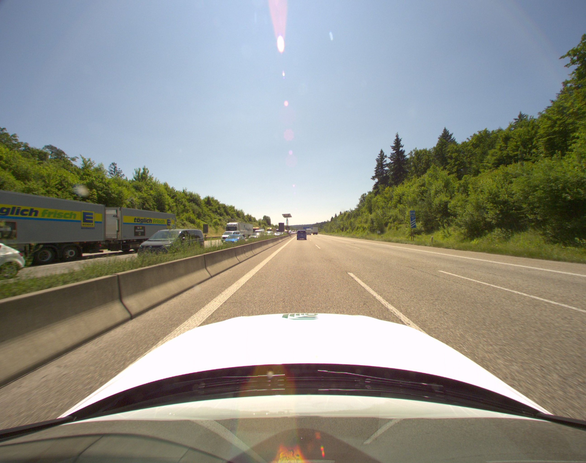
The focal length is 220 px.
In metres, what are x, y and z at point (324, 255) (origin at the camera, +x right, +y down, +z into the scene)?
(1.68, 1.55, 13.60)

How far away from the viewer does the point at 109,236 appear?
16.3 m

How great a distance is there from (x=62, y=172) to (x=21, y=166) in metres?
4.91

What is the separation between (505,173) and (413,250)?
14.6 m

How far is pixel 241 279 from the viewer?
703 centimetres

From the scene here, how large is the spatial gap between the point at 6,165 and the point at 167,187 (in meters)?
35.4

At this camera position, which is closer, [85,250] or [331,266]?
[331,266]

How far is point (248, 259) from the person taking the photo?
40.2 ft

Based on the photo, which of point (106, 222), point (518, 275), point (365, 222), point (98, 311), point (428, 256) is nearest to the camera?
point (98, 311)

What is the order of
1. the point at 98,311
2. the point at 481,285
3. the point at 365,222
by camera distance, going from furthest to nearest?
the point at 365,222
the point at 481,285
the point at 98,311

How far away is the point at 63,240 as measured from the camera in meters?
13.1

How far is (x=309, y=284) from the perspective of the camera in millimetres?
6186

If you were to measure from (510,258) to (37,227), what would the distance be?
24.8 m

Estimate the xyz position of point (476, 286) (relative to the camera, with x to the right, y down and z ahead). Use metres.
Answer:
(4.72, 1.45, 5.76)

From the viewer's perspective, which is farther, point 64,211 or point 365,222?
point 365,222

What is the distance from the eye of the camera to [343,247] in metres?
20.3

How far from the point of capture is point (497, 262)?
9.96 m

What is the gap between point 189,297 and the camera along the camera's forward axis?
17.2 feet

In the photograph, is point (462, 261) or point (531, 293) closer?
point (531, 293)

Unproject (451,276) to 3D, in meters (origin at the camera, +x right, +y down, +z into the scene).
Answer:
(5.00, 1.49, 7.09)

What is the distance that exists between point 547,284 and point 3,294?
433 inches

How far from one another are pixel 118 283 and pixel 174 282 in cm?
169

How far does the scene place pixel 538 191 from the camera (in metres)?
15.7
